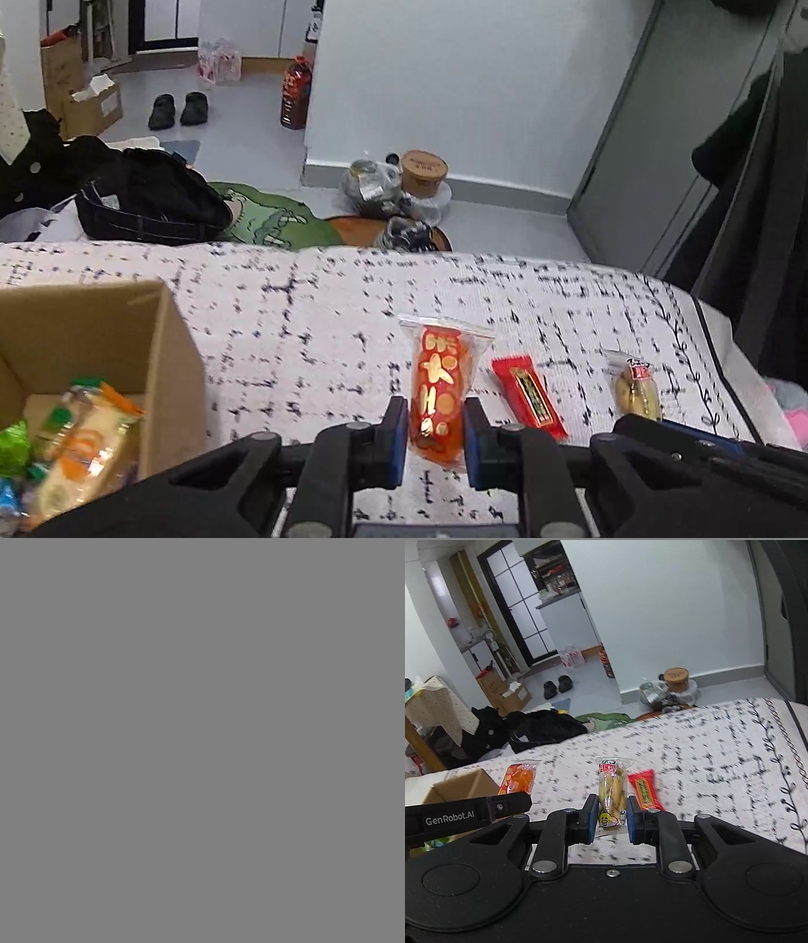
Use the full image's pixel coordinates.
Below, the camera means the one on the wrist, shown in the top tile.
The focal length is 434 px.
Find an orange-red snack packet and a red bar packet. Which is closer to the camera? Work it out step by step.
Orange-red snack packet: pixel (444, 390), depth ≈ 14.3 cm
Red bar packet: pixel (528, 396), depth ≈ 28.9 cm
Compare the depths: 14.3 < 28.9
Closer: orange-red snack packet
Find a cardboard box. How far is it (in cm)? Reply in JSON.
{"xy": [92, 335], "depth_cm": 19.6}
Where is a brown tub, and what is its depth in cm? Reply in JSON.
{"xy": [423, 169], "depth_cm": 118.8}
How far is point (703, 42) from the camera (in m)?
0.822
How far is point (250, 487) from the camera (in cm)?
7.2
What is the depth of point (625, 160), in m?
1.198
